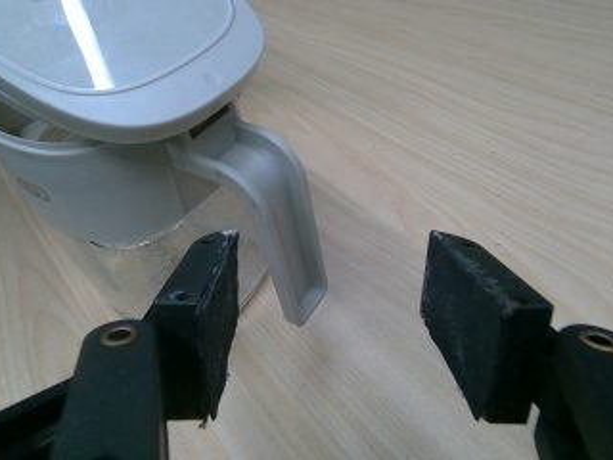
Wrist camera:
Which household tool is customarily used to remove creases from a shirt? A clothes iron
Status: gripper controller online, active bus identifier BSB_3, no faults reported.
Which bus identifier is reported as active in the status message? The active bus identifier is BSB_3.
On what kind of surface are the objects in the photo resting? They are resting on a light surface with a wood-grain pattern.
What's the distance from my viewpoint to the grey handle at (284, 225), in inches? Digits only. 5.1
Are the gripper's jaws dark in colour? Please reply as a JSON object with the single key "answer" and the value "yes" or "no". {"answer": "yes"}
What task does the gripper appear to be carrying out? The gripper appears to be positioned to grasp the handle of a container.
